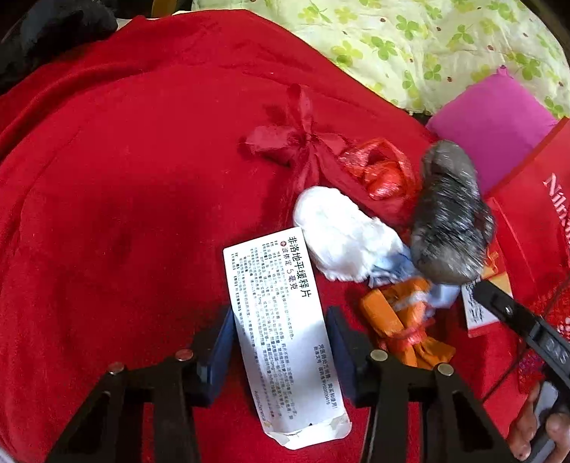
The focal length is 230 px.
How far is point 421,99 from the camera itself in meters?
0.609

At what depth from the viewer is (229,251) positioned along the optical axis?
12.5cm

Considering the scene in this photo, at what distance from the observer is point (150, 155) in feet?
0.486

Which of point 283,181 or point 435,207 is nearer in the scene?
point 435,207

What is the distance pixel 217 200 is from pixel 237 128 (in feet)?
0.302

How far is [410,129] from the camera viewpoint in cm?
38.6

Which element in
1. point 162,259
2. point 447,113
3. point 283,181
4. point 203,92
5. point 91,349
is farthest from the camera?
point 447,113

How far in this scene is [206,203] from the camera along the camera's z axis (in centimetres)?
14.1

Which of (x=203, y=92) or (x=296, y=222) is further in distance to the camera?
(x=203, y=92)

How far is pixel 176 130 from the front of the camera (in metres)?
0.172

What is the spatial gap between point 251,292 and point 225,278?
17mm

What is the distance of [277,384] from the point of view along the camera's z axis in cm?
9.4

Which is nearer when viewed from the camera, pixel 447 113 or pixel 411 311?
pixel 411 311

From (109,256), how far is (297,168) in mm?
144

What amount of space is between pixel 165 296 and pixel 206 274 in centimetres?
2.5

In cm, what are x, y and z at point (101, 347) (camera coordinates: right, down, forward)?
(-8.9, 5.4, 7.6)

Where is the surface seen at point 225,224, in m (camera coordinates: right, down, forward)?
(-0.035, -0.004, 0.137)

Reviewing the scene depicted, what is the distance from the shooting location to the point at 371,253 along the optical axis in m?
0.129

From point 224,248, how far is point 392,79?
766mm

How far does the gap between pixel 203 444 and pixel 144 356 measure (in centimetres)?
5.3

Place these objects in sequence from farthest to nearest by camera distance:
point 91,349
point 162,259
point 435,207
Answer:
1. point 435,207
2. point 162,259
3. point 91,349

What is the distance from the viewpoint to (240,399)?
92 millimetres

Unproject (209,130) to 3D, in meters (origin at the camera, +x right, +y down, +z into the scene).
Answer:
(-0.065, -0.089, 0.184)
